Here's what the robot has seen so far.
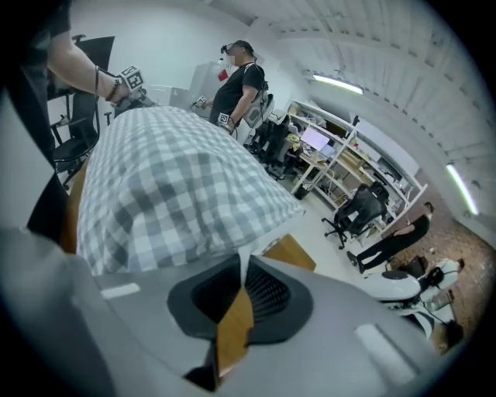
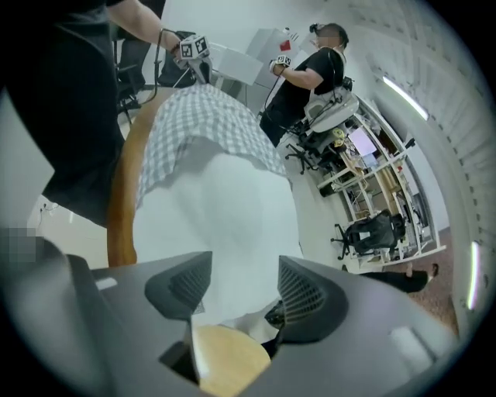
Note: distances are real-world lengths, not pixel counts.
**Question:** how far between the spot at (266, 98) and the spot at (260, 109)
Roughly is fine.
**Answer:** approximately 273 mm

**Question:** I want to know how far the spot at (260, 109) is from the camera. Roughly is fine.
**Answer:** approximately 1936 mm

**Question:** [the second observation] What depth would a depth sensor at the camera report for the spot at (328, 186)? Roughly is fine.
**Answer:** approximately 1898 mm

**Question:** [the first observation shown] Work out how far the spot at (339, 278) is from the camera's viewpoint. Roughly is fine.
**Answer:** approximately 974 mm

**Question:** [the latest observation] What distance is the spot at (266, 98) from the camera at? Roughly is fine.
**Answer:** approximately 1676 mm

